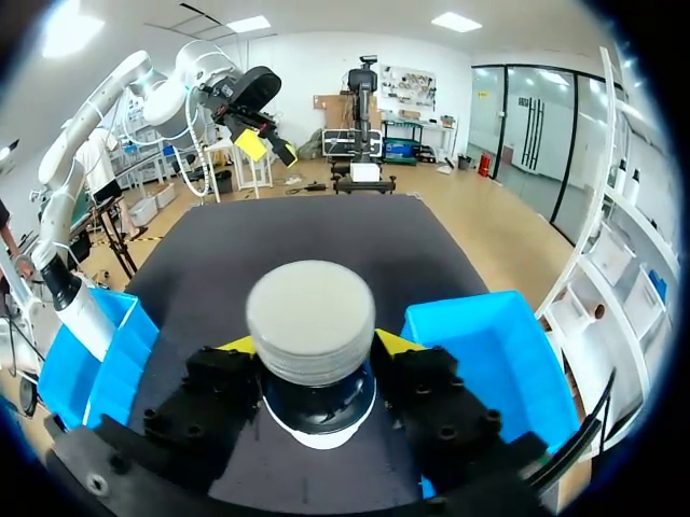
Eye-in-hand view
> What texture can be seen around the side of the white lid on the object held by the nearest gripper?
It has horizontal ridges running around it.
> Which one is farther, camera-wise: the surface at [219, 425] or the surface at [152, 226]?
surface at [152, 226]
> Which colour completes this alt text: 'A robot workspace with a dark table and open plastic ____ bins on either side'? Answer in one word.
Blue
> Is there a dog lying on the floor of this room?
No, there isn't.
